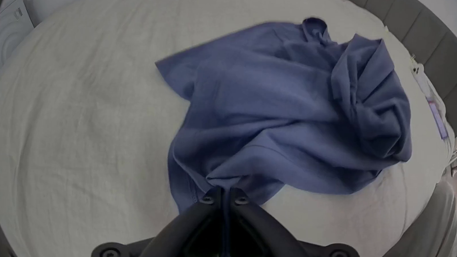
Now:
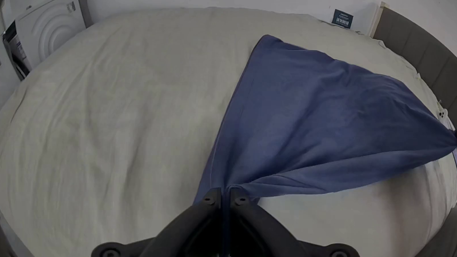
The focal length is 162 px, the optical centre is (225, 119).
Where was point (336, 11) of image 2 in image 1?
out of view
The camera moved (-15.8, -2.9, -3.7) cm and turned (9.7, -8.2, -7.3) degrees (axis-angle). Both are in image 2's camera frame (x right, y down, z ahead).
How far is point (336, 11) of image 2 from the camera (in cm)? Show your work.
Same point in image 1: out of view, so can't triangulate
Estimated depth: about 78.7 cm
